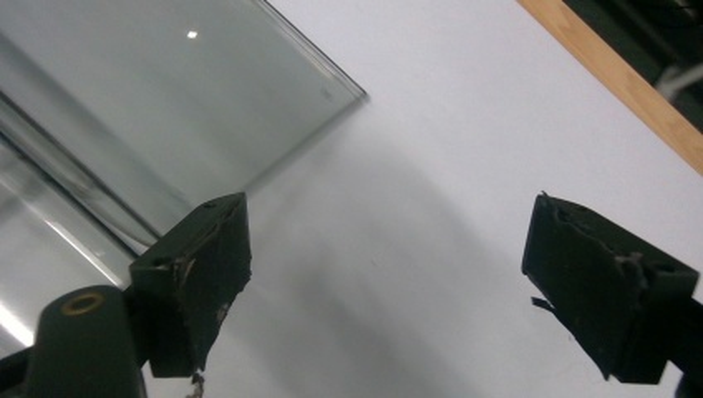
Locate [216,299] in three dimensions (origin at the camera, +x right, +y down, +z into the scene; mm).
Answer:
(-29, 22, 78)

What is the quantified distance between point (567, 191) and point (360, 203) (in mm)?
131

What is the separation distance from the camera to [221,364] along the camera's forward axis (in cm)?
13.5

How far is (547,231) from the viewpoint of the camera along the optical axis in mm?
86

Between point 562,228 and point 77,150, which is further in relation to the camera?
point 77,150

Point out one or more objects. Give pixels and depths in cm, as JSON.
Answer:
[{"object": "lid", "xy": [150, 92], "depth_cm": 15.5}]

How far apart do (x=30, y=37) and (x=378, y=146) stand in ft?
0.509

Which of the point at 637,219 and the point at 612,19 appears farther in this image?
the point at 612,19

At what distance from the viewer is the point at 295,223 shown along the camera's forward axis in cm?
15.9

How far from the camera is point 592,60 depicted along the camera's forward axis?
0.894ft

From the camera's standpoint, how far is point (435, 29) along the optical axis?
8.61 inches

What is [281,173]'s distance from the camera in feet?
0.534

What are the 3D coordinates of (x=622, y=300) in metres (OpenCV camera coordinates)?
(0.049, 0.018, 0.064)

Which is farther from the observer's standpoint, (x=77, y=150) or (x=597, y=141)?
(x=597, y=141)

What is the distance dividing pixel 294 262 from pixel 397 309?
0.050 m

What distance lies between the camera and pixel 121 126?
148mm

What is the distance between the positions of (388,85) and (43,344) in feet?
0.585

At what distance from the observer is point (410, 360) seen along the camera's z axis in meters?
0.156
